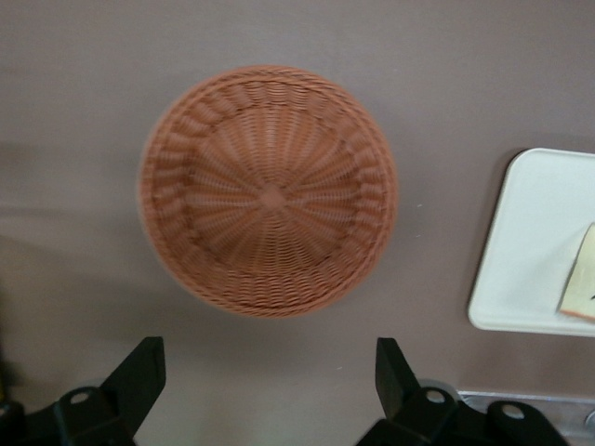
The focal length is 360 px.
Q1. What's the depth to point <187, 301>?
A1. About 50.5 centimetres.

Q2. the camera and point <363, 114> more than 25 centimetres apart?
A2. Yes.

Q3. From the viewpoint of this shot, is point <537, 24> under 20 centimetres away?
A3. No.

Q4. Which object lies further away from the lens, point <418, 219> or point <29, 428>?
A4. Point <418, 219>.

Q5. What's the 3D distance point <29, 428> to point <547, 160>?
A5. About 55.5 centimetres.

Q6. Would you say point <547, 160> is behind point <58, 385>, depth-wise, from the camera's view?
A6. No.

